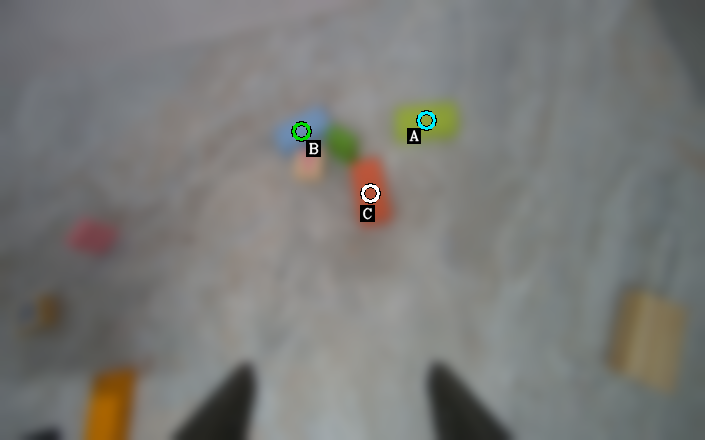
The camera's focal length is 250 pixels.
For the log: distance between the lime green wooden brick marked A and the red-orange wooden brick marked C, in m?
~0.093 meters

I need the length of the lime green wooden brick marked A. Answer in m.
~0.062 meters

